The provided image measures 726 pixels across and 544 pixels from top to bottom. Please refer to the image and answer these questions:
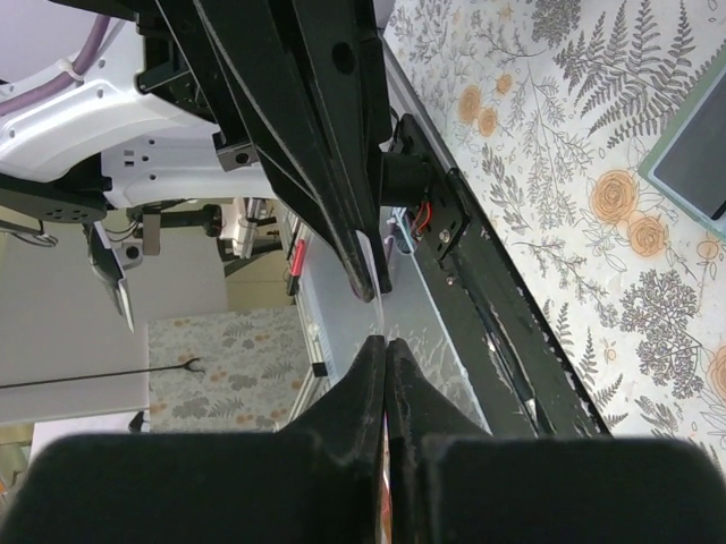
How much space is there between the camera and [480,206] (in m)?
0.505

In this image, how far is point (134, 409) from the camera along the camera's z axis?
2.132 m

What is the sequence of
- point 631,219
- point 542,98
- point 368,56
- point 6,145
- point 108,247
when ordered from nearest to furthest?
point 368,56 < point 631,219 < point 6,145 < point 542,98 < point 108,247

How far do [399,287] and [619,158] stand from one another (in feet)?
1.156

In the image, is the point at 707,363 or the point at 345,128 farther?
the point at 707,363

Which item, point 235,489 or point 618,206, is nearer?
point 235,489

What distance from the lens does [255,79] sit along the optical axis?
15.8 centimetres

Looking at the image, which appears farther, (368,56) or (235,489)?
(368,56)

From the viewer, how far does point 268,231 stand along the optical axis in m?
1.566

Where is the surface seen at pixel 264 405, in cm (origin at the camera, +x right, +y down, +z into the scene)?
(-44.5, 60.9, 226.3)

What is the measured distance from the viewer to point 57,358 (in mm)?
2122

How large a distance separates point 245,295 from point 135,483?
2.556 m

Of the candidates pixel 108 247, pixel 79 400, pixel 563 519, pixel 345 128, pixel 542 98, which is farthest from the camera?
pixel 79 400

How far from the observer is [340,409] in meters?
0.084

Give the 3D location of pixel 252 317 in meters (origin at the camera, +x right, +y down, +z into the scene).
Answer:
(-0.542, 0.226, 2.455)

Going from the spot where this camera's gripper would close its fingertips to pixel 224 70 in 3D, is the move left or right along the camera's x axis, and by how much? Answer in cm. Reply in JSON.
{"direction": "left", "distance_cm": 5.6}

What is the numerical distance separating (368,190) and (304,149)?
25 millimetres

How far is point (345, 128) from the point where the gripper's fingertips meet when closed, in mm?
70

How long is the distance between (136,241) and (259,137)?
0.820 meters

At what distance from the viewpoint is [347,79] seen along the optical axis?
161 mm

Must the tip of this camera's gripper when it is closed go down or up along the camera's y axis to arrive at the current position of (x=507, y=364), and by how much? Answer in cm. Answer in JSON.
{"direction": "down", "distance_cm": 6.7}

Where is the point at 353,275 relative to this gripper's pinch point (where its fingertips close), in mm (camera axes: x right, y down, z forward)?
(-11, -19, 25)

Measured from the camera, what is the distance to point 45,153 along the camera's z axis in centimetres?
37.1

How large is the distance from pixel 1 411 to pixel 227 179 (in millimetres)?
2105

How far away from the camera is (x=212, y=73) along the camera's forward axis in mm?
180

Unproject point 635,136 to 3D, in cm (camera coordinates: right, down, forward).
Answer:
(19.1, -9.5, 33.2)

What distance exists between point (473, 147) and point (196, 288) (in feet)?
7.137
